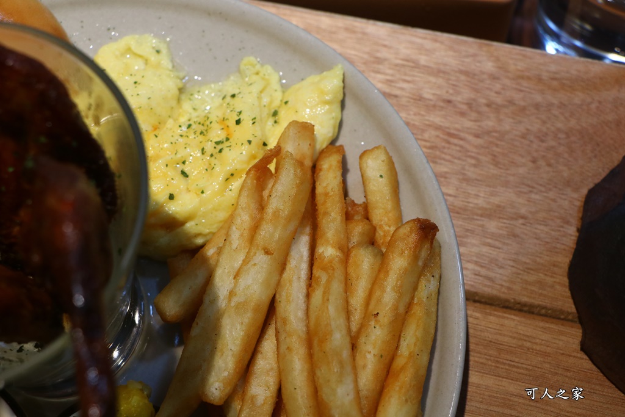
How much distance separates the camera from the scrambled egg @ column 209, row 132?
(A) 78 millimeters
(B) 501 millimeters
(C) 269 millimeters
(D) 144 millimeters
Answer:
C
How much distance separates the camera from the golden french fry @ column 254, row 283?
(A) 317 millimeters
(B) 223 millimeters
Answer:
B
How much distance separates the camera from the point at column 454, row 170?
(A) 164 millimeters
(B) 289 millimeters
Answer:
B
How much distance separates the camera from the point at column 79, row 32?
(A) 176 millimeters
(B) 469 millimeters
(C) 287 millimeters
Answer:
C
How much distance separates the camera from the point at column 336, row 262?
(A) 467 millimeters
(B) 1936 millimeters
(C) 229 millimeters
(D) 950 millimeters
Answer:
C
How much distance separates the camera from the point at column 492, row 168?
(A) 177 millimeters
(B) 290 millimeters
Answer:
B
